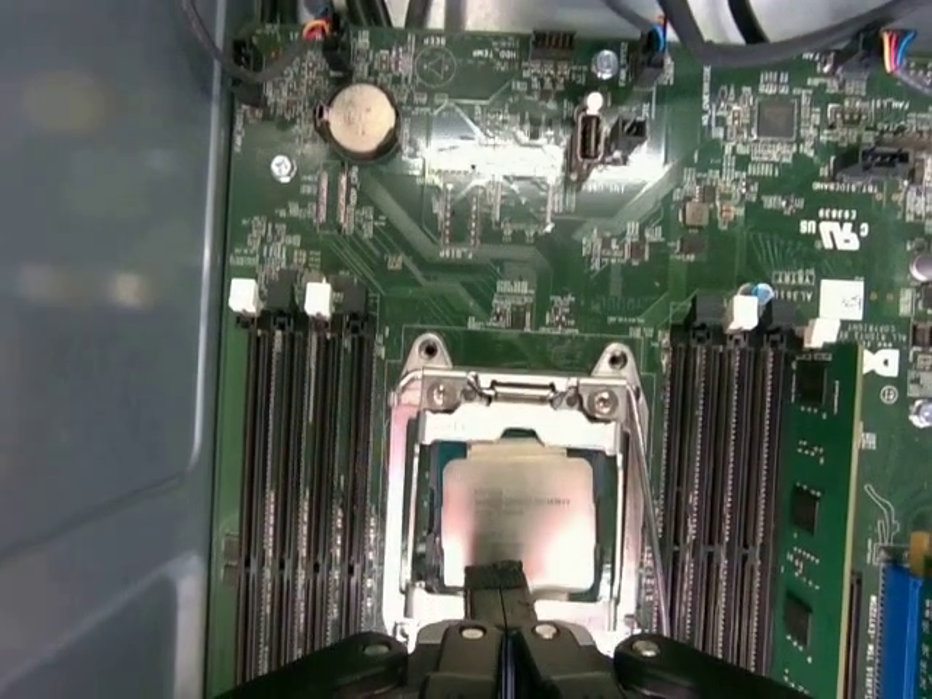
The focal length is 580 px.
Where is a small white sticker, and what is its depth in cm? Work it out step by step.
Position in the image: (839, 294)
Opposite edges: (820, 299), (864, 299)
Apparent size = 864 - 820 = 44 px
True size ≈ 1.3 cm
Depth = focal length * true size / apparent size = 580 * 1.3 / 44 = 17.1 cm
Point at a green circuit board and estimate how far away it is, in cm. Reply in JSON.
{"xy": [474, 243], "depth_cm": 17.2}
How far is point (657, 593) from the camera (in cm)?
17.0
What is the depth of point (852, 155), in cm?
16.9
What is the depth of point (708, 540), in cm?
16.8
